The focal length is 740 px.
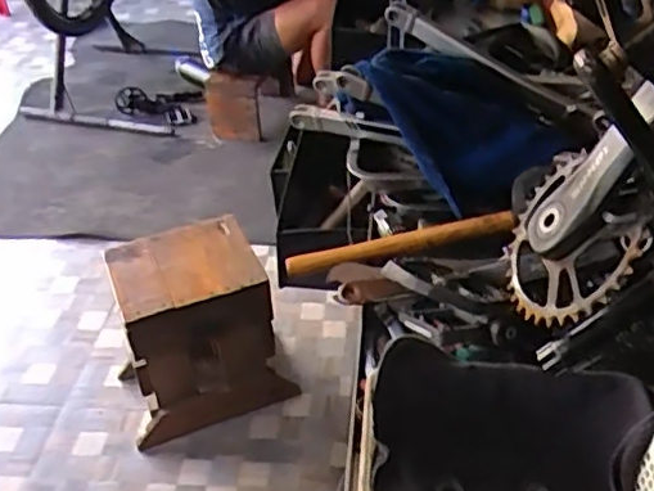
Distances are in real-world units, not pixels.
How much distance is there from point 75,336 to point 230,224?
0.58m

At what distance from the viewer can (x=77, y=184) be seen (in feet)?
8.14

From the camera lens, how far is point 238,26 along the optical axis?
96.45 inches

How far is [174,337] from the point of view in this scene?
1594 mm

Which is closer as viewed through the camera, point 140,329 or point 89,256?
point 140,329

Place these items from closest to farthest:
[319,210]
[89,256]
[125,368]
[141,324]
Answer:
[319,210] < [141,324] < [125,368] < [89,256]

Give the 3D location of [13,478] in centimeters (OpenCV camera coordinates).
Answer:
(-68.8, 51.3, 167.7)

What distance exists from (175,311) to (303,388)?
1.446 feet

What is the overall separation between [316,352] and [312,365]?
0.04 metres

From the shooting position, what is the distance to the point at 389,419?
665 millimetres

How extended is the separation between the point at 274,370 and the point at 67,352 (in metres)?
0.56

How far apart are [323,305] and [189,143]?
3.150 ft

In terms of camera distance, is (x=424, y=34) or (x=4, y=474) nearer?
(x=424, y=34)

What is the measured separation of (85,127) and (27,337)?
1079 millimetres

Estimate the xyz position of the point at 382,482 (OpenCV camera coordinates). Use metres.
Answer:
(0.049, 0.209, 0.653)

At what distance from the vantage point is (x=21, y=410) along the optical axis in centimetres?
180.6

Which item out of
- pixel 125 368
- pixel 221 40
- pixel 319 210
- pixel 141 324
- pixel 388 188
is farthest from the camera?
pixel 221 40

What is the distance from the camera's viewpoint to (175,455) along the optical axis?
1.70 metres

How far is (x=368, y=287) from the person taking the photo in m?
0.82

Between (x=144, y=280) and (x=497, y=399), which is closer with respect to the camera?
(x=497, y=399)

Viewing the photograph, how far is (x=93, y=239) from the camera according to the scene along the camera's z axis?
2.33 metres

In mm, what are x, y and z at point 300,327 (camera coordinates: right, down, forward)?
(-71, 218, 1994)

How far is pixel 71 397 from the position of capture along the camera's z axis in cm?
183.9
